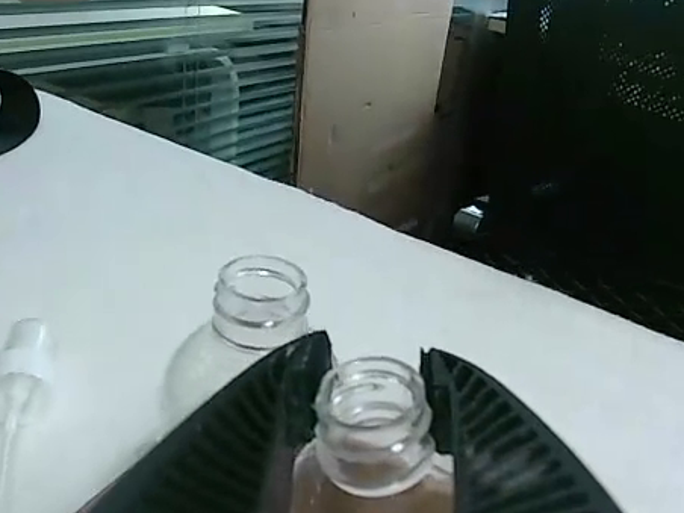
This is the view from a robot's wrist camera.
The depth of point (568, 194) is 54.3 centimeters.
Between point (129, 165) and point (152, 324), the more distant from the lens is point (129, 165).
Of point (20, 466) and point (9, 333), the more remote from the camera is point (9, 333).
The depth of point (633, 35) is 46.3 centimeters.
Point (341, 61) has a depth from the camera of 125.7 centimeters.
The actual distance between point (20, 466) and point (568, 194) is close to 43.9 centimeters.
